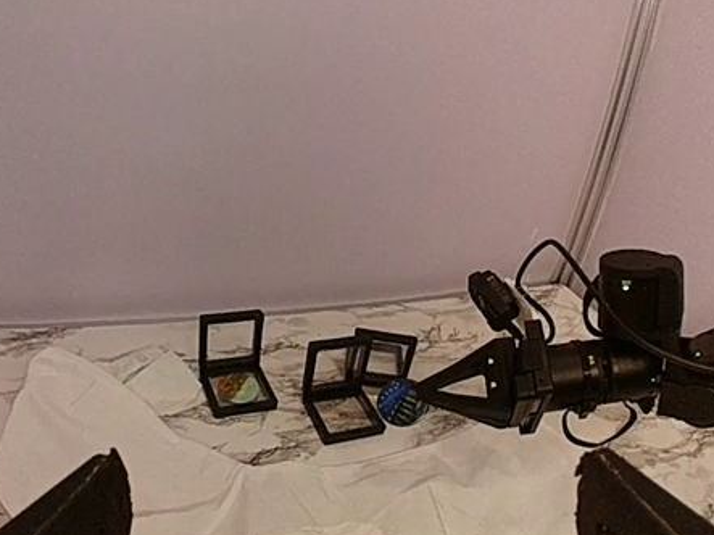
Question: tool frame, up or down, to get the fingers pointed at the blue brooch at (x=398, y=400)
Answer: down

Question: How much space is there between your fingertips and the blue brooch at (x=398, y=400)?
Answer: 0.350 m

